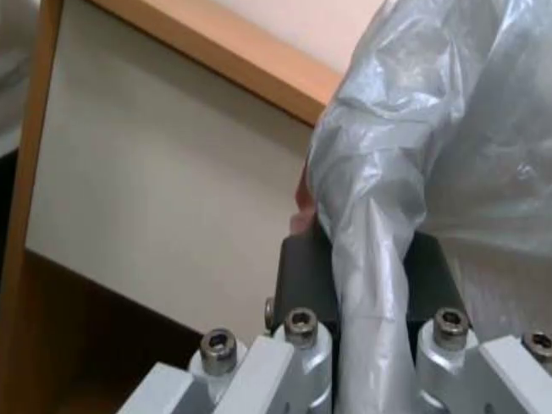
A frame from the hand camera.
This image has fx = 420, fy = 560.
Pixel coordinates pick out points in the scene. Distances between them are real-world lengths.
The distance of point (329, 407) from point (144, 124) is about twenty-three centimetres.
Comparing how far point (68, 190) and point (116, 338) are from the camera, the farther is point (116, 338).
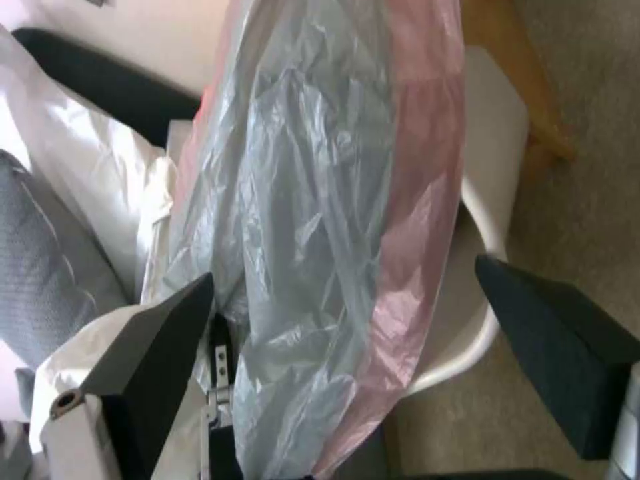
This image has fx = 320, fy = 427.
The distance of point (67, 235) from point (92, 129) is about sixteen centimetres.
